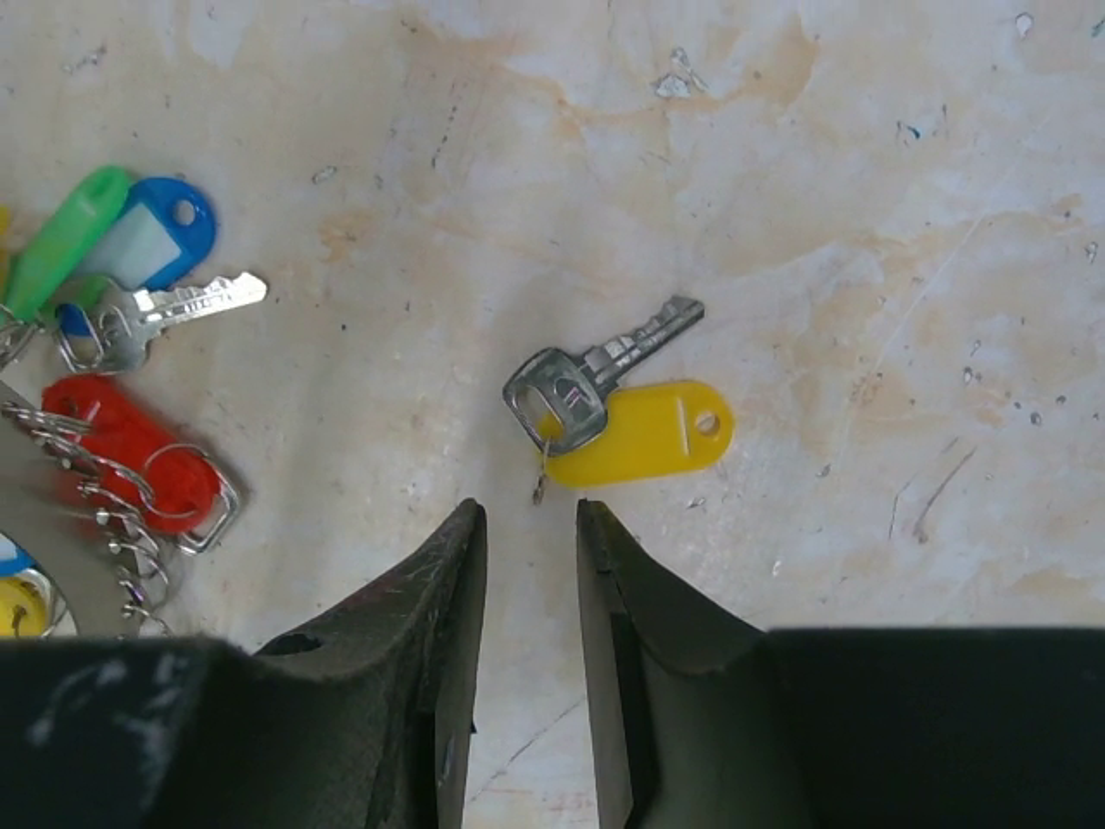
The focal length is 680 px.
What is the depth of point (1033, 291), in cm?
16.5
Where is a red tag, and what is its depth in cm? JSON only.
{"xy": [128, 436], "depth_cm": 16.2}
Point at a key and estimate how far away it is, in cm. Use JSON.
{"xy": [574, 384], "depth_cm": 16.6}
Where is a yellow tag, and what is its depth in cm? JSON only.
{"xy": [674, 427], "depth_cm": 16.7}
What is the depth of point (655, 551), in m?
0.172
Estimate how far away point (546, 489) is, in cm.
17.0
